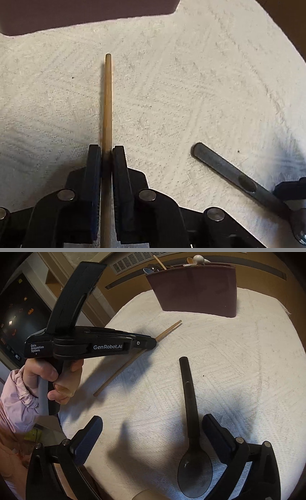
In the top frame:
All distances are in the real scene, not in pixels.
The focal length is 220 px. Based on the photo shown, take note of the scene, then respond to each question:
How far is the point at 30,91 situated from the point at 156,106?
91 mm

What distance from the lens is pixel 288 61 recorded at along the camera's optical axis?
0.797 feet

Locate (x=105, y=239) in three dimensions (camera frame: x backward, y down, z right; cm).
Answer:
(-11.5, 6.8, -2.4)

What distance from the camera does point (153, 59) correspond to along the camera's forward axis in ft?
0.581

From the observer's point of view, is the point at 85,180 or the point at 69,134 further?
the point at 69,134

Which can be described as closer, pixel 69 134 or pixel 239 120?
pixel 69 134

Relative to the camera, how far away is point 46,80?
0.469ft

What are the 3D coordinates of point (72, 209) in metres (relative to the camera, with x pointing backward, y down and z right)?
(-0.076, 0.033, -0.029)

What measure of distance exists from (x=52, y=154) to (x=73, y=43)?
0.091 m

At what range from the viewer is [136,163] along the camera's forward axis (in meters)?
0.141

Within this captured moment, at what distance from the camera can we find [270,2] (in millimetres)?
668

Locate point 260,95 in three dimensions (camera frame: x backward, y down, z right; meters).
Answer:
(-0.199, -0.024, 0.106)

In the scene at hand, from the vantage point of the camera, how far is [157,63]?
6.96 inches

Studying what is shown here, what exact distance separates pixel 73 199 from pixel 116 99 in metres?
0.090

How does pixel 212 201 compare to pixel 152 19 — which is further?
pixel 152 19

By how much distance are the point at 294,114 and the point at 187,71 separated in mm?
134

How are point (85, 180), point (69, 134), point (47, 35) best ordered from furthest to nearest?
1. point (47, 35)
2. point (69, 134)
3. point (85, 180)

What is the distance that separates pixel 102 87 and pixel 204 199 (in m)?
0.107

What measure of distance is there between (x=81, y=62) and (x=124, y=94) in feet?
0.134

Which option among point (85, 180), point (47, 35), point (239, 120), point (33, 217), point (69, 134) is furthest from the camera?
point (239, 120)

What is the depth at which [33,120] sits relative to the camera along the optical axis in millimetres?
130

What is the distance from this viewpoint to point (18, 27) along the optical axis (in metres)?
0.142

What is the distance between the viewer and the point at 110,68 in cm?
15.9
